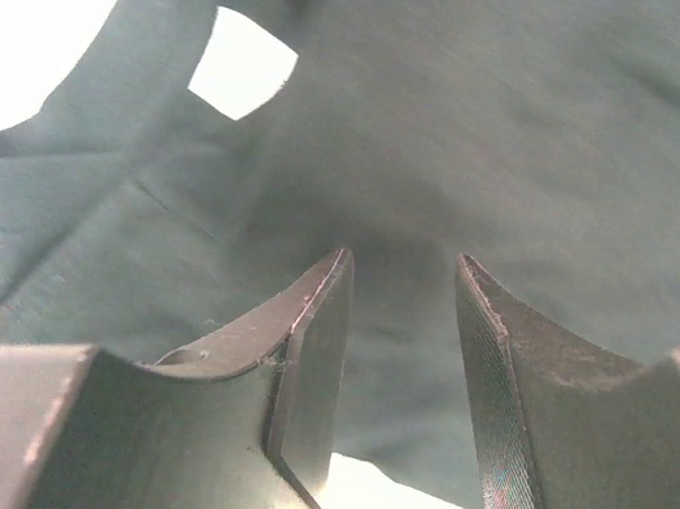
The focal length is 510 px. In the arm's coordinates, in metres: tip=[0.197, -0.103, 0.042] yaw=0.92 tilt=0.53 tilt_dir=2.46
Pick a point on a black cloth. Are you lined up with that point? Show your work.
Black cloth: pixel (565, 84)
Spot straight below the gripper: (398, 230)
Error right in the picture ≈ 0.050 m
Error up in the picture ≈ 0.050 m
Picture right, in the arm's axes = (cos(yaw), sin(yaw)) = (cos(0.92), sin(0.92)) = (0.606, 0.796)
Picture up, in the arm's axes = (-sin(yaw), cos(yaw)) = (-0.796, 0.606)
Move = error right × picture right + error up × picture up = 0.050 × (0.606, 0.796) + 0.050 × (-0.796, 0.606) = (-0.010, 0.070) m
New position = tip + move = (0.197, -0.103) + (-0.010, 0.070) = (0.187, -0.033) m
Distance to move = √((-0.010)² + 0.070²) = 0.071 m
Lined up (within 0.02 m)? 0.071 ≥ 0.02, so no
